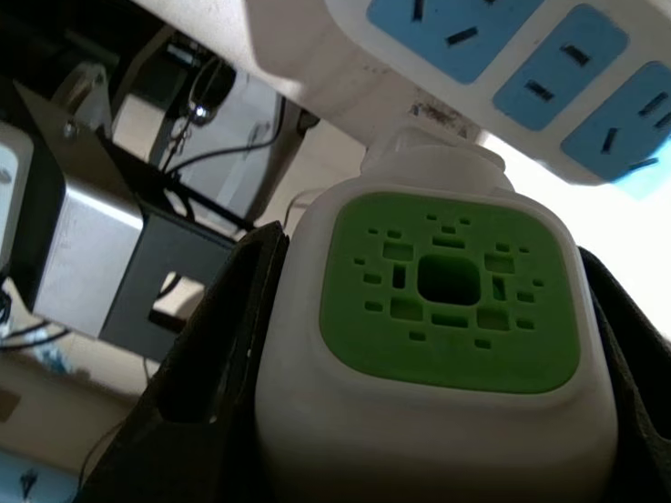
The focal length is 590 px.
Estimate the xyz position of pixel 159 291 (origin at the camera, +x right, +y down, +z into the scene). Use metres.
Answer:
(-0.120, 0.028, 0.409)

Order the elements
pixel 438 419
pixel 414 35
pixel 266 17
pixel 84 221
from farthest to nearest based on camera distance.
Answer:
pixel 84 221 → pixel 266 17 → pixel 414 35 → pixel 438 419

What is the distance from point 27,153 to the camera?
37.3cm

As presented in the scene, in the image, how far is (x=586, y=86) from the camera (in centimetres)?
15.9

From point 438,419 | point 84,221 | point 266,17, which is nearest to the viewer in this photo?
point 438,419

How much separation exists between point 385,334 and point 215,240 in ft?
1.08

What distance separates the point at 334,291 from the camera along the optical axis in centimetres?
8.6

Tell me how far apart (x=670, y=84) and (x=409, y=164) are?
88 mm

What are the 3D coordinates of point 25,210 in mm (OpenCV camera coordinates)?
(-203, -27, 397)

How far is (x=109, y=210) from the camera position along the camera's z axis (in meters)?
0.37

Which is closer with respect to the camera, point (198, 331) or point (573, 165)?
point (198, 331)

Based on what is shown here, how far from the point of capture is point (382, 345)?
0.264 ft

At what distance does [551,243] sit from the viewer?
0.308 ft

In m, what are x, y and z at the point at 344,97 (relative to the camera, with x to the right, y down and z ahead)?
(0.003, -0.054, 0.210)

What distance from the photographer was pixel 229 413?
0.260 ft

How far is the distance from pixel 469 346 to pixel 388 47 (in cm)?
10.5

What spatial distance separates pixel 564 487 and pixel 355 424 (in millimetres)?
28

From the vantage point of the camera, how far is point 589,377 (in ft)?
0.26

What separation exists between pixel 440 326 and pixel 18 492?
174.3 centimetres

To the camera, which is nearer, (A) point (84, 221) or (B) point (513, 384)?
(B) point (513, 384)

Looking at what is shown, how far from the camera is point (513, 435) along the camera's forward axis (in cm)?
7.4

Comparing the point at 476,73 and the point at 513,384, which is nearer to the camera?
the point at 513,384
